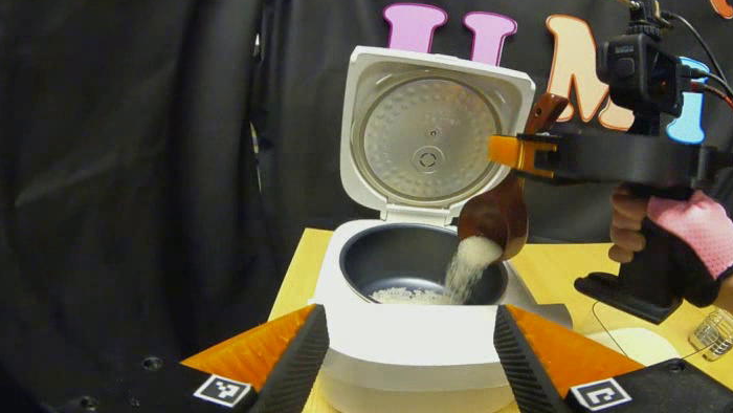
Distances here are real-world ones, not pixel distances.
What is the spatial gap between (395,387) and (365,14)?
0.768m

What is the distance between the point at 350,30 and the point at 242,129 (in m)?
0.342

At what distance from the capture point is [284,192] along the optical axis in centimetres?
76.7

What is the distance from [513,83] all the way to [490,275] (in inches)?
10.42

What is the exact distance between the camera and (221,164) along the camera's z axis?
2.069 feet

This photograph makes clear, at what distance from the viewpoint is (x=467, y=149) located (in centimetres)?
40.7

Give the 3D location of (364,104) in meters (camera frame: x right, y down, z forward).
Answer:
(-0.004, -0.136, 0.379)

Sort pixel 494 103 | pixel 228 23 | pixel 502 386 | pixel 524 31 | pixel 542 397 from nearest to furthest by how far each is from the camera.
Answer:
pixel 542 397, pixel 502 386, pixel 494 103, pixel 228 23, pixel 524 31

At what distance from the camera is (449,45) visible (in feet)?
2.119

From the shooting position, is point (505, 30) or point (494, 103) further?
point (505, 30)

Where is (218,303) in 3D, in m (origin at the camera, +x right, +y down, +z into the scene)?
(-0.353, 0.264, 0.709)

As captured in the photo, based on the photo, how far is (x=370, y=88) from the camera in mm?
365

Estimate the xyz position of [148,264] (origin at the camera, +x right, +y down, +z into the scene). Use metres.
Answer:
(-0.377, 0.124, 0.481)

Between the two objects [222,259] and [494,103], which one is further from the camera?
[222,259]

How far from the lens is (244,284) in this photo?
2.577 feet

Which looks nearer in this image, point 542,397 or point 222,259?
point 542,397

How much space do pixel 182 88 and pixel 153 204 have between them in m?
0.229

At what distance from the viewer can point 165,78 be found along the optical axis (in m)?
0.431

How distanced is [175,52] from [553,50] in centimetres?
77.3

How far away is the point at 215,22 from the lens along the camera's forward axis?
19.33 inches

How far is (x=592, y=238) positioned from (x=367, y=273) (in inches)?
29.15

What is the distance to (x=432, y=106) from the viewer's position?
373mm

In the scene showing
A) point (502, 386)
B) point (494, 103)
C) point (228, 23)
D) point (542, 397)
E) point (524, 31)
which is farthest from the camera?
point (524, 31)
